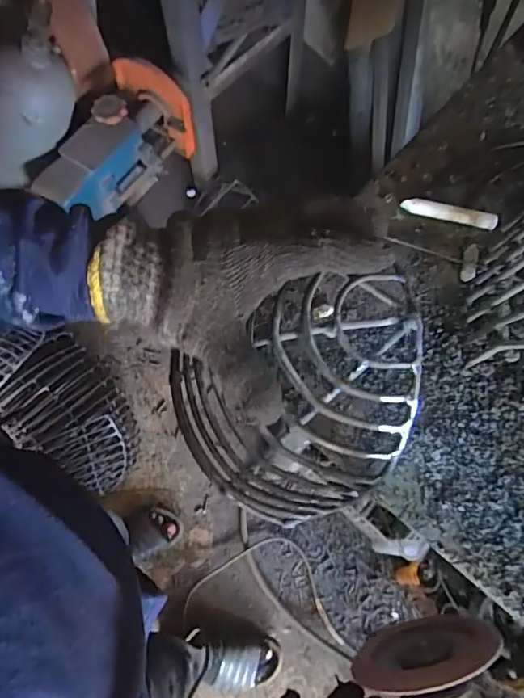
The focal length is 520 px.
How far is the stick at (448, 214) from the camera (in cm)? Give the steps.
Endpoints: (400, 202), (498, 224)
Real size ~ 8.2 cm
Apparent size = sqrt((498 - 400)**2 + (224 - 202)**2) = 100 px
Distance from the camera = focal length * real size / apparent size = 520 * 8.2 / 100 = 42.6 cm
